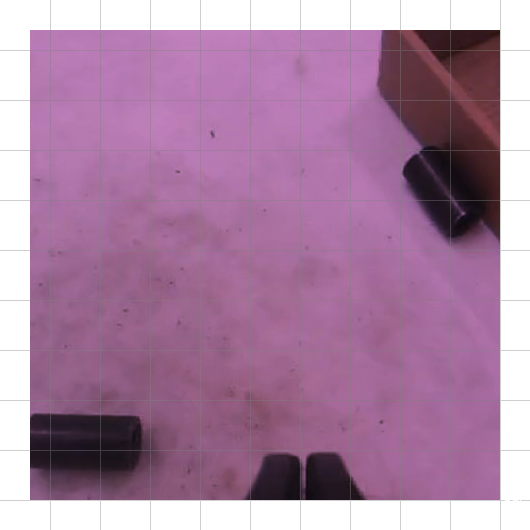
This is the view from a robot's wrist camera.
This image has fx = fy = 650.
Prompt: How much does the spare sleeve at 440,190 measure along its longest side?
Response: About 3.6 centimeters.

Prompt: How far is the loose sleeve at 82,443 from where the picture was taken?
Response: About 20.5 centimeters.

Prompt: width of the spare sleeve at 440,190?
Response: About 1.8 centimeters.

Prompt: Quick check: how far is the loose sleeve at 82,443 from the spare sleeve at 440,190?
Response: About 15.8 centimeters.

